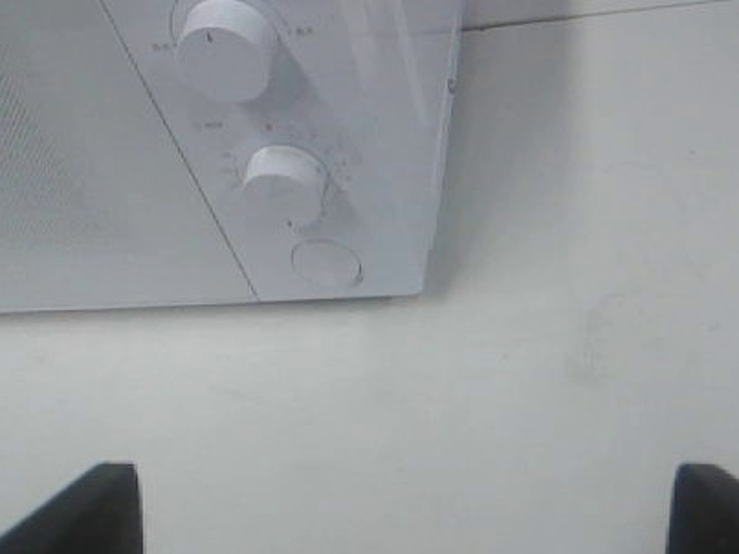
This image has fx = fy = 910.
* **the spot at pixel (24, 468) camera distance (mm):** 483
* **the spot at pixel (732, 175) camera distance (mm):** 502
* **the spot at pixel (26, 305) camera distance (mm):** 532
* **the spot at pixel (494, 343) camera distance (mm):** 465
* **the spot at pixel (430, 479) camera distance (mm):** 424
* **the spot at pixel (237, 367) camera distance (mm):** 494
